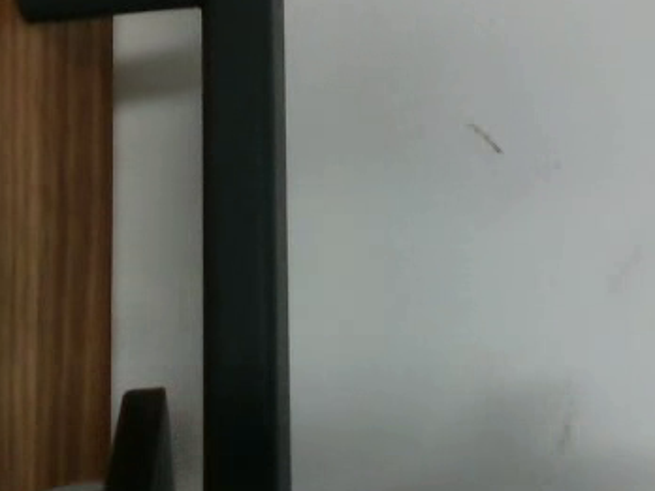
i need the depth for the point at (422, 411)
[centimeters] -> approx. 25 cm
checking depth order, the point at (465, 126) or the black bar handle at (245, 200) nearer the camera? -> the black bar handle at (245, 200)
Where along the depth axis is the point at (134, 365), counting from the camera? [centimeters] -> approx. 26 cm
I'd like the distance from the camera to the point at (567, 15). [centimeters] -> approx. 27 cm
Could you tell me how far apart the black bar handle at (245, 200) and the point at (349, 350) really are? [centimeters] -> approx. 6 cm
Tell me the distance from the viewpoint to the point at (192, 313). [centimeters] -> approx. 26 cm
